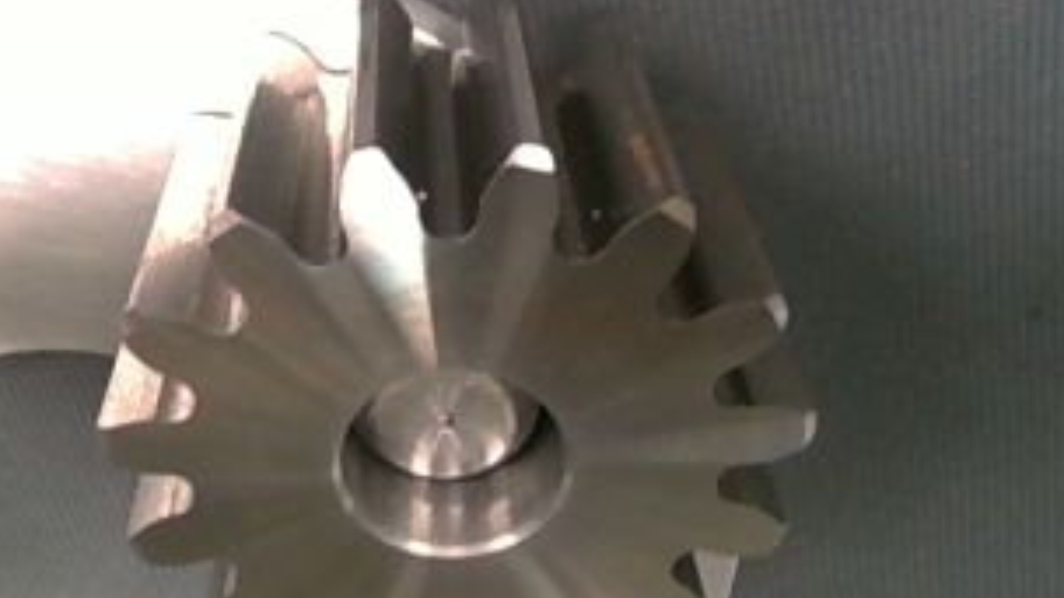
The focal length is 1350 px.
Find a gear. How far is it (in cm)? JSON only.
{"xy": [512, 435], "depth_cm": 10.2}
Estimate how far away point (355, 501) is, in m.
0.10
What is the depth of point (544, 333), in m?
0.09
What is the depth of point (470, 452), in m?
0.10
